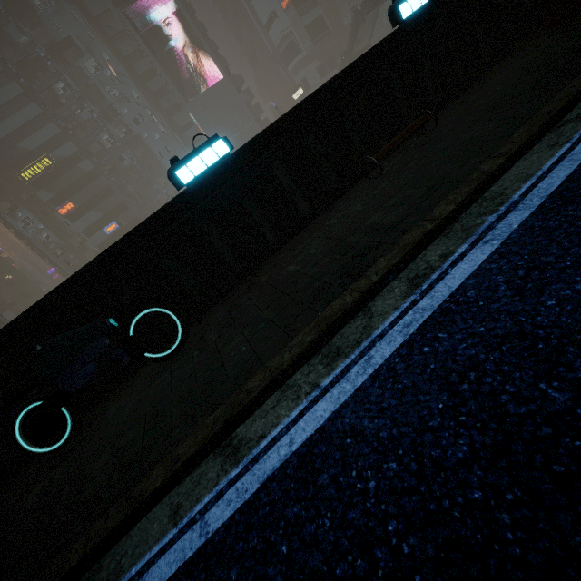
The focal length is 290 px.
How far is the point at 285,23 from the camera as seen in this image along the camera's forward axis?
200ft

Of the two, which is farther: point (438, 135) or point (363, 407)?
point (438, 135)

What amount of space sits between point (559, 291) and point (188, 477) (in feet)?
10.3

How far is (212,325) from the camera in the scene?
16.5 feet

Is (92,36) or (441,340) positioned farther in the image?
(92,36)

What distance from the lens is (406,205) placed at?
4.10 m

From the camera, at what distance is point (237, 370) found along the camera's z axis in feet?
11.1

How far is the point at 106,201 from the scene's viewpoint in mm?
47312

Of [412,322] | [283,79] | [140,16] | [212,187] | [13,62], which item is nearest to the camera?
[412,322]

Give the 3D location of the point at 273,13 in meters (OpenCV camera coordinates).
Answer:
(-3.46, -57.19, 59.91)

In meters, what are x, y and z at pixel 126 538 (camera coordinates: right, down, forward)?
(-1.37, 2.08, 2.44)

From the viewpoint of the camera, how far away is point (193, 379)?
3896 millimetres

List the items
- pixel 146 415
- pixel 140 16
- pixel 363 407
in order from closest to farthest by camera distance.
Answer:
1. pixel 363 407
2. pixel 146 415
3. pixel 140 16

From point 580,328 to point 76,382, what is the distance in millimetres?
5902

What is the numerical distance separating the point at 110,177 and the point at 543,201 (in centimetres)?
5875

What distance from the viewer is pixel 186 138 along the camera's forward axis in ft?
176

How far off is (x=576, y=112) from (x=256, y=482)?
5.11 metres

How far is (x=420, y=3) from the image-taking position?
6.20 metres

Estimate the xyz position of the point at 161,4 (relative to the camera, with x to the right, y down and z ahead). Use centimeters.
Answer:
(-2452, -5429, 5506)

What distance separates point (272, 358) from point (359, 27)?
6260 cm

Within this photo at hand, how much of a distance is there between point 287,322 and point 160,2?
7842 cm

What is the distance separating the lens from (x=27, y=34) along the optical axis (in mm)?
40688

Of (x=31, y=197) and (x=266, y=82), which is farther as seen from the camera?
(x=266, y=82)
